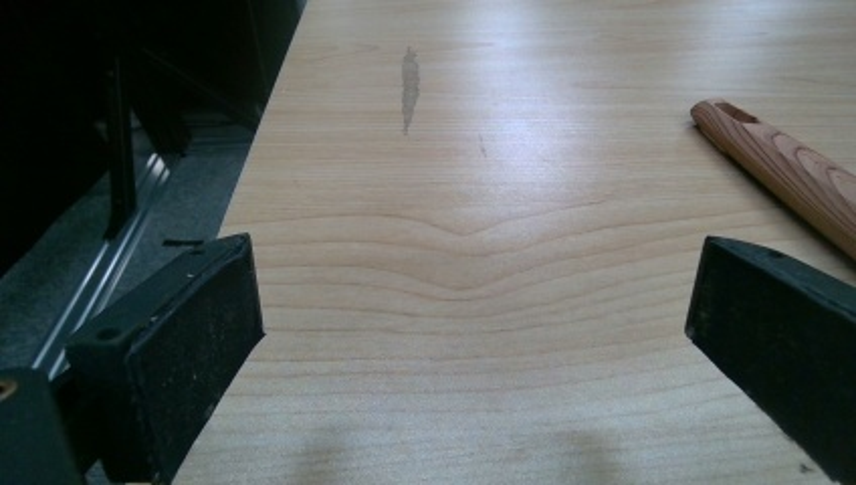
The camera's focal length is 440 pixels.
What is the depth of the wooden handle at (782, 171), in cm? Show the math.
Physical span: about 2.2 cm
Endpoints: (769, 188), (804, 145)
Span in the image = sqrt((804 - 769)^2 + (188 - 145)^2) = 55 px
Distance = focal length * physical span / span in the image = 440 * 2.2 / 55 = 17.6 cm
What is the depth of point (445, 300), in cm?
14.2
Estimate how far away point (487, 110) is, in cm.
21.8
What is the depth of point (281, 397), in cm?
12.2
